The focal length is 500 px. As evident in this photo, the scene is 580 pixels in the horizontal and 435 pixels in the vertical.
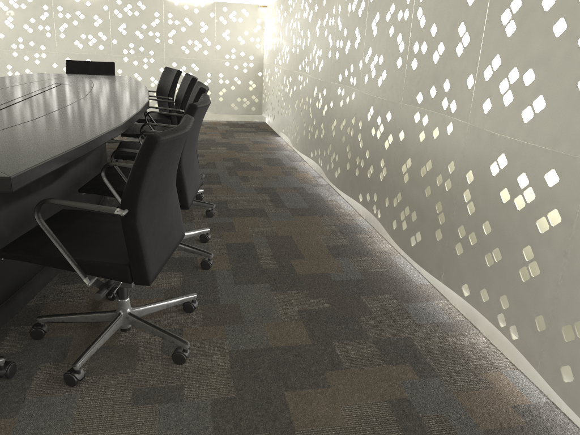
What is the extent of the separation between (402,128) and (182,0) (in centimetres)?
441

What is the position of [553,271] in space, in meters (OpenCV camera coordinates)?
(0.76, 0.16, 1.44)

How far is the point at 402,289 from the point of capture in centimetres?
222

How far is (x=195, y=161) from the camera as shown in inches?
89.1

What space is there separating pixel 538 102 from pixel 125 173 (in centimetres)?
172

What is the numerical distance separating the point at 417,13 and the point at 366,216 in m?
1.25

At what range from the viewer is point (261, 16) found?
19.8 feet

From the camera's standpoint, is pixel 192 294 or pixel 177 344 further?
pixel 192 294

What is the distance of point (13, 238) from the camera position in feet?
5.99

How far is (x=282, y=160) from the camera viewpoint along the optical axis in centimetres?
451

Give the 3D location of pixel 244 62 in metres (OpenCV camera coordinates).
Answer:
(-0.56, -1.92, 6.21)

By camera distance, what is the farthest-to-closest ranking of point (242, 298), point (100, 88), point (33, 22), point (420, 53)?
1. point (33, 22)
2. point (100, 88)
3. point (420, 53)
4. point (242, 298)

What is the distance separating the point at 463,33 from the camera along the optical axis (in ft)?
6.55

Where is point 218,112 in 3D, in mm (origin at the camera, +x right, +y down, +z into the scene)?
(-895, -1315, 6323)

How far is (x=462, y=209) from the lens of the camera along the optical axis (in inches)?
74.8

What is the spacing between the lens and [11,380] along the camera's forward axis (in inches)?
59.5

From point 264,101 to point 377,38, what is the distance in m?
3.73

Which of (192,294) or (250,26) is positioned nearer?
(192,294)

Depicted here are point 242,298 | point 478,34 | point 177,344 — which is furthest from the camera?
point 242,298

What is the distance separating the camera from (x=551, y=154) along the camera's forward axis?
1420mm

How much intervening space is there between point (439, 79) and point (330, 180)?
148cm

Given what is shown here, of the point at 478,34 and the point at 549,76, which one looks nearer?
the point at 549,76

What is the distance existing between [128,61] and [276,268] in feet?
14.8
